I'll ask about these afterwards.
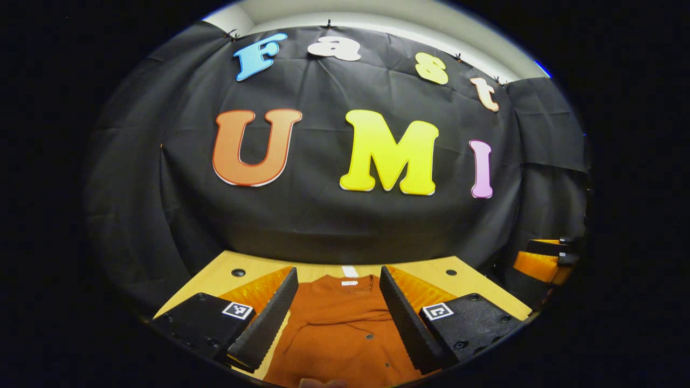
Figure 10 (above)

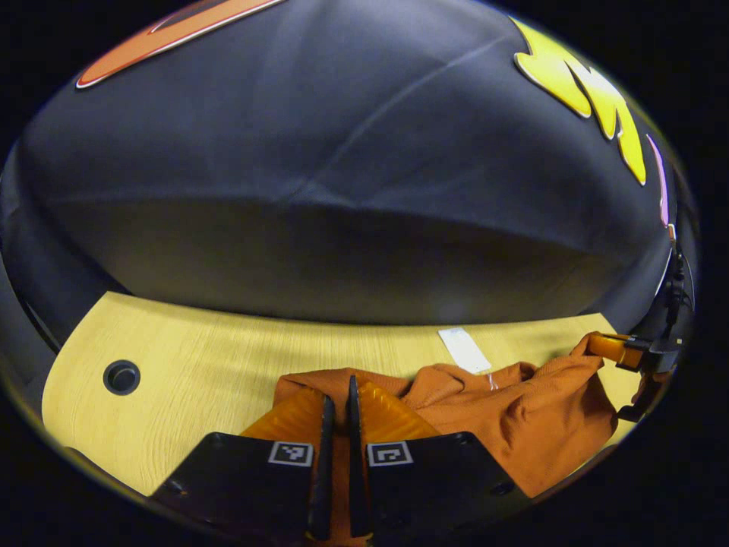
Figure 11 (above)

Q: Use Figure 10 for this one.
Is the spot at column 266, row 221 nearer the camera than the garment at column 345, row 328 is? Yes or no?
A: no
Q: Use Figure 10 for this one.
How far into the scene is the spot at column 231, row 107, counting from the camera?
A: About 44.5 centimetres.
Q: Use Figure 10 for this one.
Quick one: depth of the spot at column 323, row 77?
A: 46.8 centimetres, roughly.
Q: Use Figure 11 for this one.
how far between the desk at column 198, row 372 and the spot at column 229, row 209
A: approx 18.4 centimetres
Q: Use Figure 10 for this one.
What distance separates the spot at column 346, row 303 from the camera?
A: The depth is 41.9 centimetres.
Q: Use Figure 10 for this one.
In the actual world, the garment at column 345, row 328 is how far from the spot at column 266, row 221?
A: They're about 45.0 centimetres apart.
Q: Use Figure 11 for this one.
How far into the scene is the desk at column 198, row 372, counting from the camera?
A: Maybe 18.4 centimetres.
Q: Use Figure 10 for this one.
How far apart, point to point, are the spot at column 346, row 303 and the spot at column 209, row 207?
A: They're about 60.1 centimetres apart.
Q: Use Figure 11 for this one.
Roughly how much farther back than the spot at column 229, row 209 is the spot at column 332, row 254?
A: About 4.3 centimetres.
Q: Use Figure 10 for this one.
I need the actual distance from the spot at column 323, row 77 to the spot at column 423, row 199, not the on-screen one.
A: Somewhere around 63.0 centimetres.
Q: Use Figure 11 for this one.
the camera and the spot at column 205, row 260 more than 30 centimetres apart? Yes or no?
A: no
